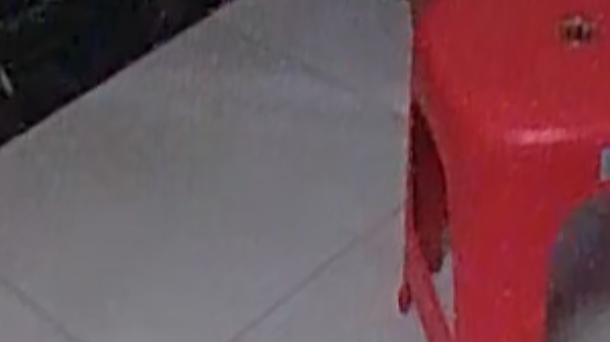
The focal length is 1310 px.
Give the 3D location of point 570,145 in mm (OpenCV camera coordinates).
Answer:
(275, -26, 1347)

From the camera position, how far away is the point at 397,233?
1.80m

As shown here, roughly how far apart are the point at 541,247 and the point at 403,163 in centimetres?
36.7

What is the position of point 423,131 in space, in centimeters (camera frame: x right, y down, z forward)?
(15.6, -5.2, 171.5)

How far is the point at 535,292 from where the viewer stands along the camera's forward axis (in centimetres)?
150.4

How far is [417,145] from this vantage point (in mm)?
1723

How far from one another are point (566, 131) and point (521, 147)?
0.05 metres

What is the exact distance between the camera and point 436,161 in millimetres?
1724

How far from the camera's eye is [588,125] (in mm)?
1333

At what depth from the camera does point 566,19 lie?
53.90 inches

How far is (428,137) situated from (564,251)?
0.34 meters

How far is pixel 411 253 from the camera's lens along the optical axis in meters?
1.78

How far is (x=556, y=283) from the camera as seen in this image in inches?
57.71

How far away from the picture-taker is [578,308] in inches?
58.25

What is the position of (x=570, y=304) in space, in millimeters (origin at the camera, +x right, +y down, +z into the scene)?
(302, 152, 1478)
